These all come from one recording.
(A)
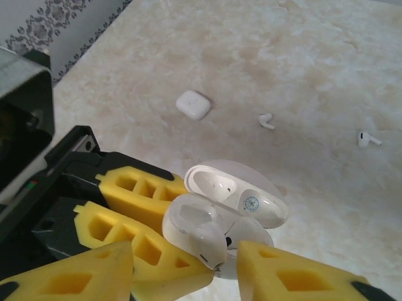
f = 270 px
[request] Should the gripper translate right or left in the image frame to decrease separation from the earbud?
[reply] right
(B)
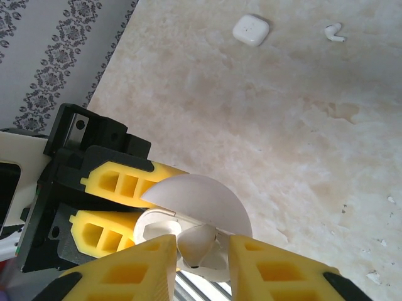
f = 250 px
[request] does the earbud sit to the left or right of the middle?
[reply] right
